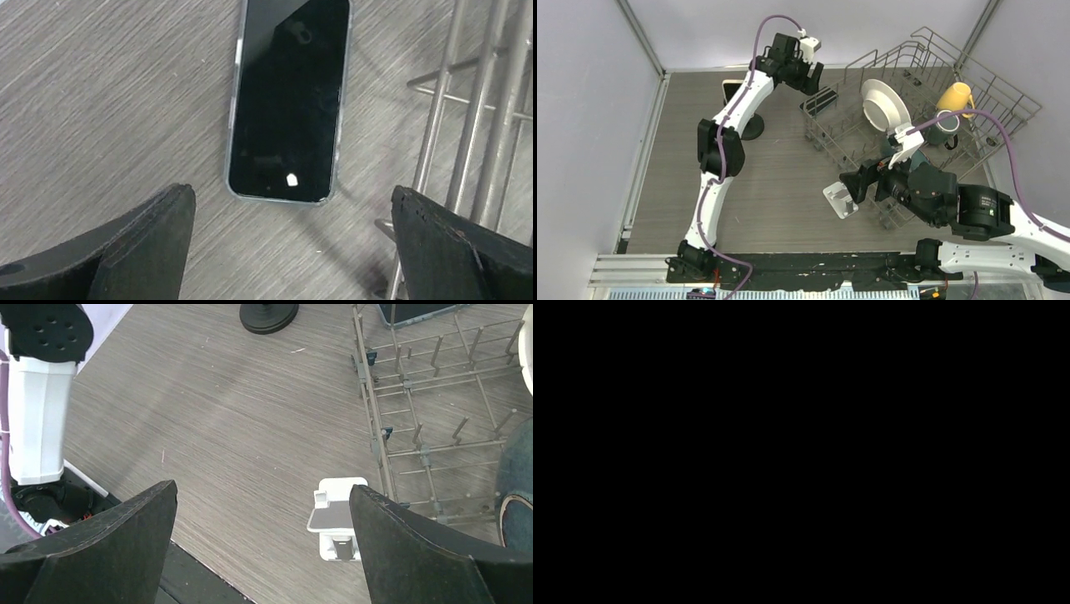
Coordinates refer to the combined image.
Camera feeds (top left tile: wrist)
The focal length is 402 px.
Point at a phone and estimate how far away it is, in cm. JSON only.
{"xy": [288, 89], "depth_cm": 27.0}
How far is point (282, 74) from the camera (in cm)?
26.9
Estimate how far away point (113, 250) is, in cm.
8.4
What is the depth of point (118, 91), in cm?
26.6
